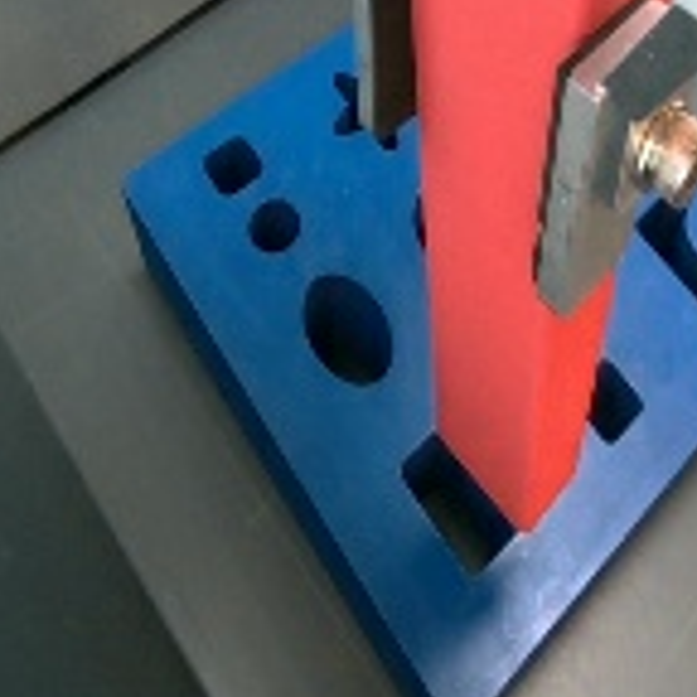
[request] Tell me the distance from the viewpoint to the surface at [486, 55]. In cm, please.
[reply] 14.0 cm from the camera.
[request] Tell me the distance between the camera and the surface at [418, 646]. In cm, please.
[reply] I'd say 26.4 cm.
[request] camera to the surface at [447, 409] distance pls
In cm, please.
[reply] Around 22.8 cm.
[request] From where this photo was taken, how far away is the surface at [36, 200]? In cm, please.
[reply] About 40.9 cm from the camera.
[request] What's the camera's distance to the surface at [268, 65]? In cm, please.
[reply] The surface at [268, 65] sits about 44.8 cm away.
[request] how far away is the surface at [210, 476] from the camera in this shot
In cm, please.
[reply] I'd say 34.6 cm.
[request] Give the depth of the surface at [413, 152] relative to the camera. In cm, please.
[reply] Close to 35.4 cm.
